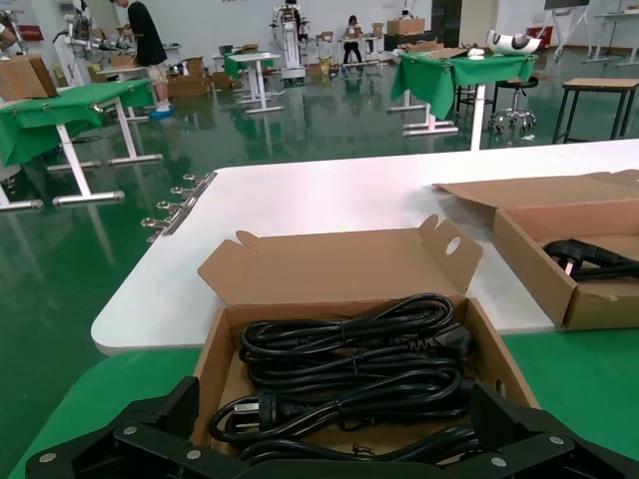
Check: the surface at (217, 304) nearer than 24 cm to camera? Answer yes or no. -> No.
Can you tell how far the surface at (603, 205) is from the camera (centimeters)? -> Around 47.5 cm.
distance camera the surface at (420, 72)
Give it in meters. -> Around 2.994 m.
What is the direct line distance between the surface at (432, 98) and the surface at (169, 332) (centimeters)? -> Around 274.2 cm.
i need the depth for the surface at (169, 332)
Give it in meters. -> Around 0.418 m.
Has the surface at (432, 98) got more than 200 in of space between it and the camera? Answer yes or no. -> No.
